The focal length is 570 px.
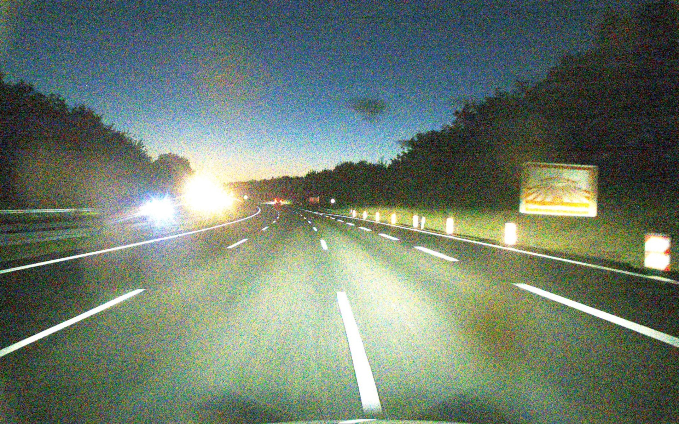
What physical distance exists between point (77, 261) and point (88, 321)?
9.18 m

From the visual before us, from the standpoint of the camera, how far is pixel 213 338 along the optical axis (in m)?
6.79

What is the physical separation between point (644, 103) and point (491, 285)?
77.0ft

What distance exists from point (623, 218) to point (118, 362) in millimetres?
24509

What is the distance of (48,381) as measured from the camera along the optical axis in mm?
5072

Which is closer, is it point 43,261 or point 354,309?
point 354,309

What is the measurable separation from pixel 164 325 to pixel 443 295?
16.7 ft

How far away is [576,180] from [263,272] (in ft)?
64.2

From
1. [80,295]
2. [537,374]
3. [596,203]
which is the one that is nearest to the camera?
[537,374]

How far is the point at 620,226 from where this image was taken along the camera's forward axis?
2445 cm

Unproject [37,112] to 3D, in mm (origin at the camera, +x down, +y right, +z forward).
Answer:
(-11865, -39774, 73858)

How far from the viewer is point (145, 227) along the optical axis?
28.9 meters

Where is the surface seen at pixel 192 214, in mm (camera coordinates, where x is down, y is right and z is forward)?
(484, -12949, 48455)

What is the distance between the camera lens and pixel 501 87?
5458 centimetres

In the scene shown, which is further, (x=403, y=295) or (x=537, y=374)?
(x=403, y=295)

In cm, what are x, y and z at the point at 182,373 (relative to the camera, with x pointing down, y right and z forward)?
(146, -151, 532)

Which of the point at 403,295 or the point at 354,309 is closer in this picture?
the point at 354,309

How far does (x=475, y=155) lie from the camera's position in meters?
43.5

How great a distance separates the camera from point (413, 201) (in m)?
65.8

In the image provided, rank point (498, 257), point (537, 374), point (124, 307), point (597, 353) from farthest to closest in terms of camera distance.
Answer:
point (498, 257) → point (124, 307) → point (597, 353) → point (537, 374)

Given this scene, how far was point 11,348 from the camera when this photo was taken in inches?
241

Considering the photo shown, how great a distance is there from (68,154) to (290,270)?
74101 millimetres

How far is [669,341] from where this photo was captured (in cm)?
683
